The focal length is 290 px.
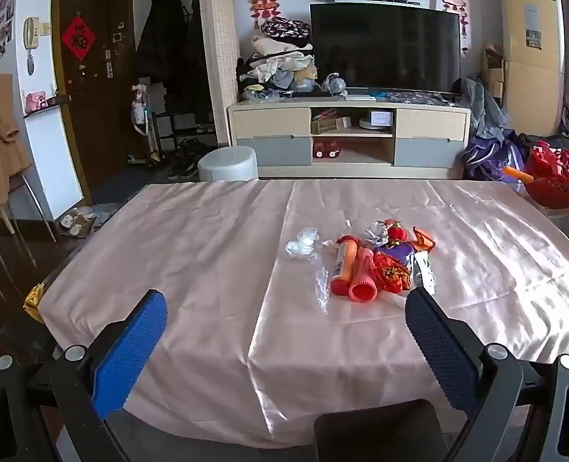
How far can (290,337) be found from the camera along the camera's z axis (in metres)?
0.331

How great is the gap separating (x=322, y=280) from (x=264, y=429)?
0.834ft

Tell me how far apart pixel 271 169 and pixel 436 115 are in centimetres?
105.1

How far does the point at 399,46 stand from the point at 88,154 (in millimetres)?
2408

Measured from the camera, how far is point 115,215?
0.633m

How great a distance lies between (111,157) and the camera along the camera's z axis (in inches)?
82.64

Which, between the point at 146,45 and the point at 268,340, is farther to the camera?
the point at 146,45

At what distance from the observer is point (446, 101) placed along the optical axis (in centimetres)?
143.9

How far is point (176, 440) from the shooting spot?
0.490m

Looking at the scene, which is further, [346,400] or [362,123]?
[362,123]

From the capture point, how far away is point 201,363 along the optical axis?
0.320m

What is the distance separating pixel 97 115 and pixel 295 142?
1633mm

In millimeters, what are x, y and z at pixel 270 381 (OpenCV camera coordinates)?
(-18, 181, 317)

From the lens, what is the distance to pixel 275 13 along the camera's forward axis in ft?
5.508

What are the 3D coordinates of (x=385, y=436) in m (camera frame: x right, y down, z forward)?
(0.143, 0.300, 0.328)

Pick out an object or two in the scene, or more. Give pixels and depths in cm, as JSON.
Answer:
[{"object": "pink tube", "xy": [363, 281], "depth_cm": 35.8}, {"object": "silver wrapper", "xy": [423, 271], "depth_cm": 35.9}, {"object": "orange tube", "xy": [344, 267], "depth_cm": 39.4}]

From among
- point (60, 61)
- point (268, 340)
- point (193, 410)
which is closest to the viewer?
point (268, 340)

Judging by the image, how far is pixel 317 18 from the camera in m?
1.549
